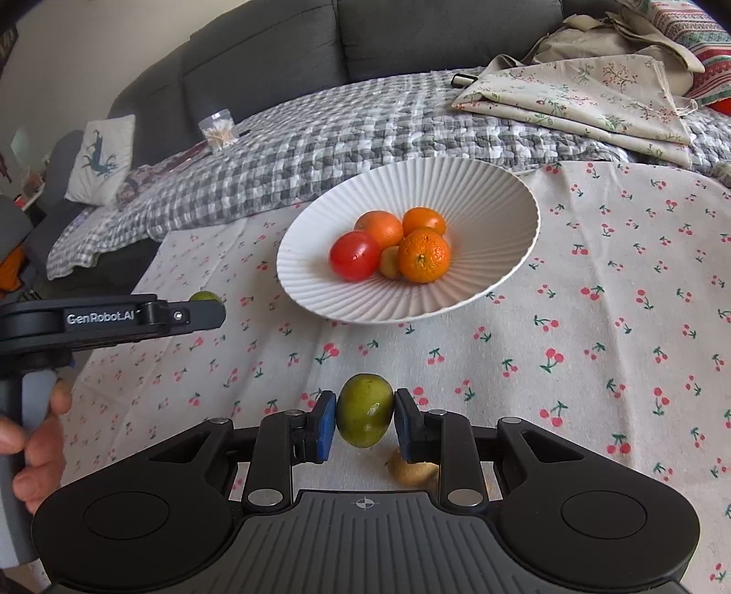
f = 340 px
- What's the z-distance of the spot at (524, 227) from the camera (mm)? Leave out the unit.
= 221
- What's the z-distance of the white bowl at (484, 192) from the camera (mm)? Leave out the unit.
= 273
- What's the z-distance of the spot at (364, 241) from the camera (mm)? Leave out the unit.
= 246
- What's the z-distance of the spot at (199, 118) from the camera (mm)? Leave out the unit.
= 895
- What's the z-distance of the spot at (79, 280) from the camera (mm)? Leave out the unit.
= 784
